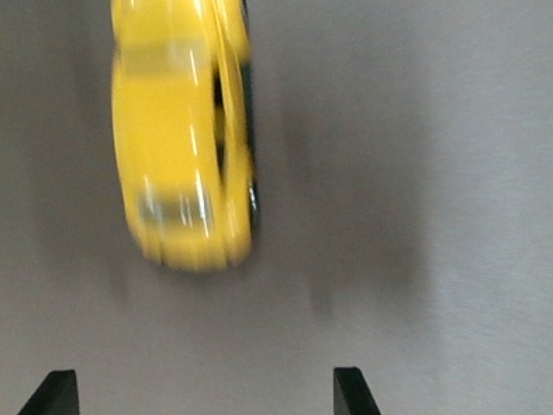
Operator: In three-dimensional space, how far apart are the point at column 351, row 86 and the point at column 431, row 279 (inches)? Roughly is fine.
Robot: 3 inches
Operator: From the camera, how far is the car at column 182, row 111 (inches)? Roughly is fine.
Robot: 6 inches
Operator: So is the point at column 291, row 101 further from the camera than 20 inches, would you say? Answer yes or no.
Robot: no
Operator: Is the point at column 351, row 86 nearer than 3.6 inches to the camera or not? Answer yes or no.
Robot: no
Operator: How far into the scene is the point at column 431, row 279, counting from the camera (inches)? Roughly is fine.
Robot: 8 inches
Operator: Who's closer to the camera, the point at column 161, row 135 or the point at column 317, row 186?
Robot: the point at column 161, row 135
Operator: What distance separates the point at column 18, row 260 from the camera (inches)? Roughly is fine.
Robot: 8 inches
